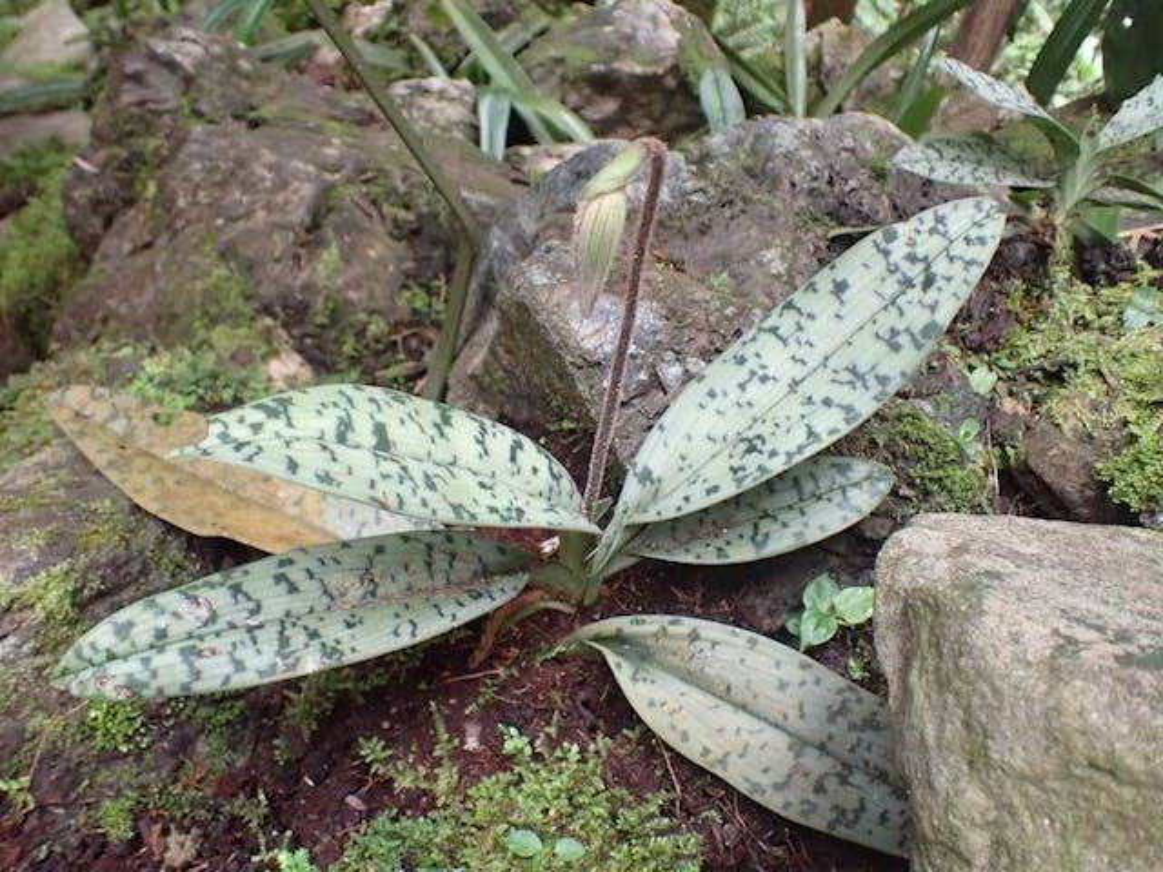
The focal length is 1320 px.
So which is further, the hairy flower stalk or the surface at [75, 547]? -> the surface at [75, 547]
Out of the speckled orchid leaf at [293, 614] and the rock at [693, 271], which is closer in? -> the speckled orchid leaf
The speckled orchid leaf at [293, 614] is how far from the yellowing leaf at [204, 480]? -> around 8.6 cm
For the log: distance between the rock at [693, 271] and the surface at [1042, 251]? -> around 12.8 cm
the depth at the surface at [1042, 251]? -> around 46.8 cm
